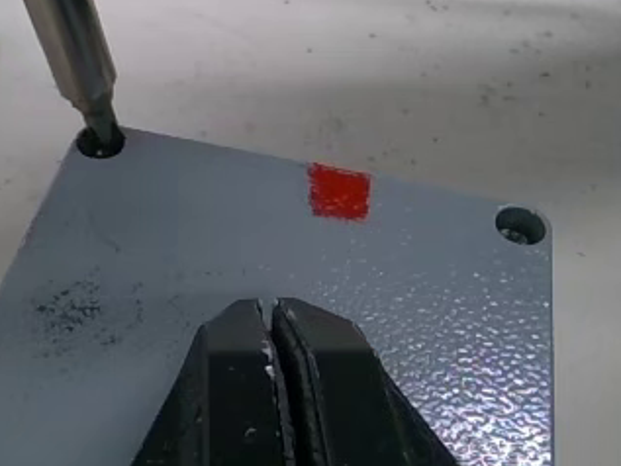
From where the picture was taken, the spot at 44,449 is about 8.8cm away.
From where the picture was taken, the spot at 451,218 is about 12.1cm away.
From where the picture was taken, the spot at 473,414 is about 10.0cm away.
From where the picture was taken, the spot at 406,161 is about 20.9cm away.
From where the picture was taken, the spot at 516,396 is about 10.3cm away.
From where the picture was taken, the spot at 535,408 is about 10.3cm away.
